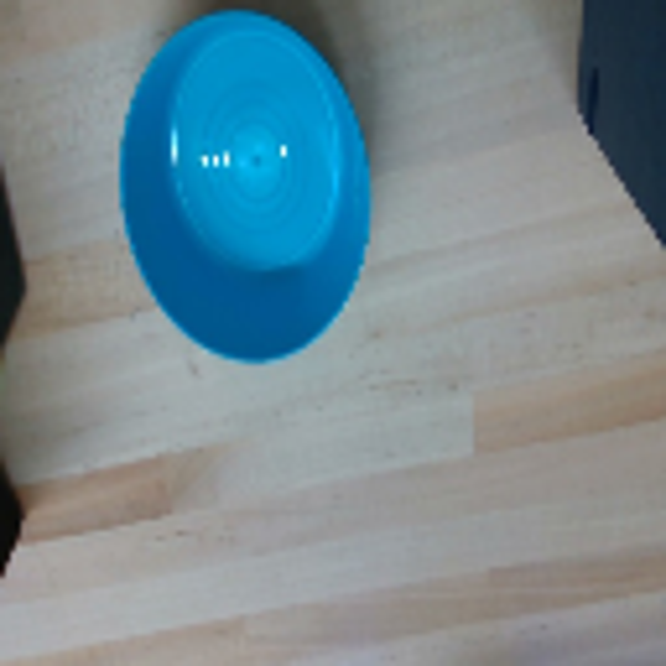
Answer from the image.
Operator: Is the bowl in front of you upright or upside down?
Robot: The bowl looks upside down.
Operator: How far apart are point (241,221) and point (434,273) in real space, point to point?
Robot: The distance from point (241,221) to point (434,273) is 10.8 centimetres.
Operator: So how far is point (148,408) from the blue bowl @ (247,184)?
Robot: The real-world distance between point (148,408) and the blue bowl @ (247,184) is approximately 12.3 centimetres.
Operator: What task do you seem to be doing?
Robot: Handling a blue bowl
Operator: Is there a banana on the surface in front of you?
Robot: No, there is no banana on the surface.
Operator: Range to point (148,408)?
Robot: The estimated depth of point (148,408) from the camera is 38.7 centimetres.
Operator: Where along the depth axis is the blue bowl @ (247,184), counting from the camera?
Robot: The blue bowl @ (247,184) lies at roughly 33.8 centimetres from the camera.
